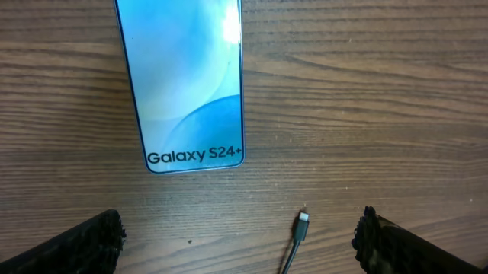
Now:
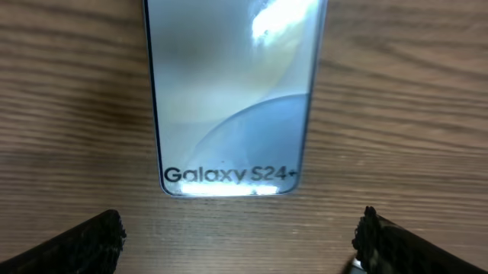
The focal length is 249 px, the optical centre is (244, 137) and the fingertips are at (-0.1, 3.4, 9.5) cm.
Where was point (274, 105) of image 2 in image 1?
[218, 103]
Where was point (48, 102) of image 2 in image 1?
[62, 114]
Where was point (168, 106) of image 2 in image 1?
[146, 110]
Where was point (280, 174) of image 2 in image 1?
[230, 152]
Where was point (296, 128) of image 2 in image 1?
[236, 118]
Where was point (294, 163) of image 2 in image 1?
[239, 143]
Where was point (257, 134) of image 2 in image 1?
[209, 124]
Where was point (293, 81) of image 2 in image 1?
[229, 86]
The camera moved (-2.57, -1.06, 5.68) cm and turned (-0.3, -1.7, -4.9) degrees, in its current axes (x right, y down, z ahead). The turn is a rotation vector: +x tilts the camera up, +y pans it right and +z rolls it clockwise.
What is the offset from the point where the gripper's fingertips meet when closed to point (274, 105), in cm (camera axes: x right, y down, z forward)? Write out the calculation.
Match in image 1: (218, 103)
Lens distortion: small
With the camera's turn undone = (218, 103) rotated by (0.3, 1.7, 4.9) degrees = (228, 100)
Shift in x = 228 - 274 = -46 px
Pixels from centre = 228 - 244 = -16 px
Depth = (focal length · move right - pixels from centre · move ahead) / shift = (249 · (-2.57) - (-16) · 5.68) / (-46) = (-639.93 - (-90.88)) / (-46) = -549.05 / (-46) = 11.9 cm
Right of the camera = (x - centre x) · depth / focal length = (274 - 244) · 11.9 / 249 = 1.4 cm
Down from the camera = (y - centre y) · depth / focal length = (105 - 137) · 11.9 / 249 = -1.5 cm
Offset = (right, down, depth) - fingertips = (1.4, -1.5, 11.9) - (-0.1, 3.4, 9.5) = (1.5, -4.9, 2.4) cm
Would closing now pinch that exact spot? no
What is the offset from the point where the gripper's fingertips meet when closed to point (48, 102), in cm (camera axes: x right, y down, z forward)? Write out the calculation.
Match in image 1: (62, 114)
Lens distortion: small
With the camera's turn undone = (62, 114) rotated by (0.3, 1.7, 4.9) degrees = (76, 98)
Shift in x = 76 - 48 = 28 px
Pixels from centre = 76 - 244 = -168 px
Depth = (focal length · move right - pixels from centre · move ahead) / shift = (249 · (-2.57) - (-168) · 5.68) / 28 = (-639.93 - (-954.24)) / 28 = 314.31 / 28 = 11.2 cm
Right of the camera ≈ -9.0 cm
Down from the camera ≈ -1.6 cm
Offset = (right, down, depth) - fingertips = (-9.0, -1.6, 11.2) - (-0.1, 3.4, 9.5) = (-8.9, -5.0, 1.7) cm
Would closing now pinch that exact spot? no
